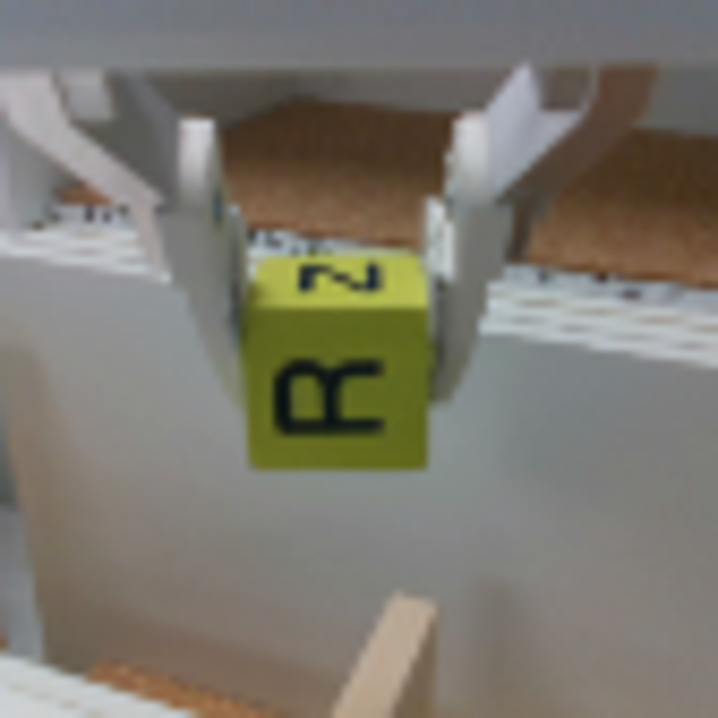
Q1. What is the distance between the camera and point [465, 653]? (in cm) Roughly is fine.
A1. Estimated at 37 cm.

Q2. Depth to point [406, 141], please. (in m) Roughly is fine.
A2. Estimated at 0.55 m.

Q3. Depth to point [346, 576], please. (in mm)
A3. Around 375 mm.

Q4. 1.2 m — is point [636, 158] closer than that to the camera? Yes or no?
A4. Yes

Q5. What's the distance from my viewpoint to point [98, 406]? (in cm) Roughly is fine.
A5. Point [98, 406] sits about 38 cm away.

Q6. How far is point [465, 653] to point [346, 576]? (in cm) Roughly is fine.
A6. Roughly 6 cm.

